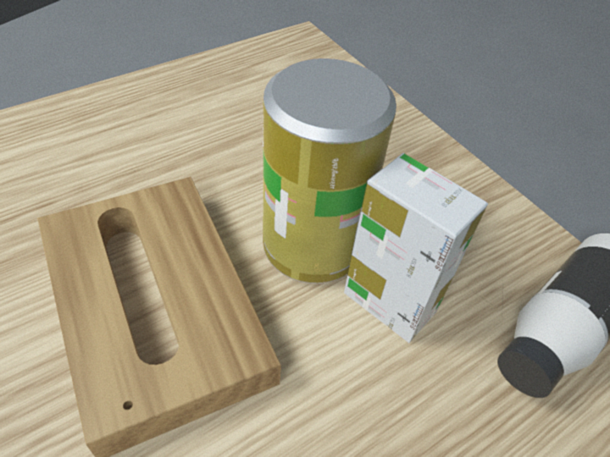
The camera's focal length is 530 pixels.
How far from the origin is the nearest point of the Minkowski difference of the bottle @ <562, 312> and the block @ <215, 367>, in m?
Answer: 0.117
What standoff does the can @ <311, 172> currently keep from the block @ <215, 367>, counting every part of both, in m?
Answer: 0.026
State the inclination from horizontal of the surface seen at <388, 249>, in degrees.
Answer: 90
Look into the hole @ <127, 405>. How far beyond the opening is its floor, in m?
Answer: 0.005
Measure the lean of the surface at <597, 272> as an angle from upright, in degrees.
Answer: 79
